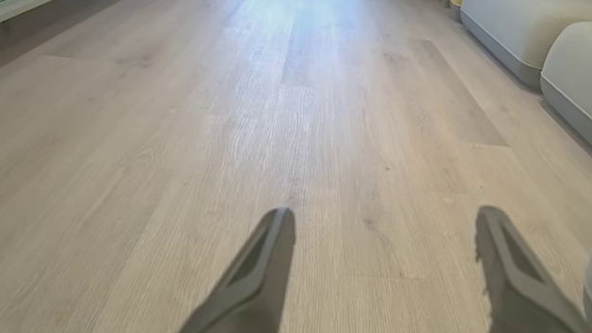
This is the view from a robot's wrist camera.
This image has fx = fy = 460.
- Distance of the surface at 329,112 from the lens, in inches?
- Somewhere near 55.8in.
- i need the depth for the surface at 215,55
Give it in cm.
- It's 177.4cm away.
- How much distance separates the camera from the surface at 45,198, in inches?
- Maybe 38.6in.
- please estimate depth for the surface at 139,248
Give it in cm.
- Approximately 87.1cm.
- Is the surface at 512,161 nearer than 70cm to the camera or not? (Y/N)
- N.
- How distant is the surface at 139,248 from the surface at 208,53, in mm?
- It's about 1067mm.
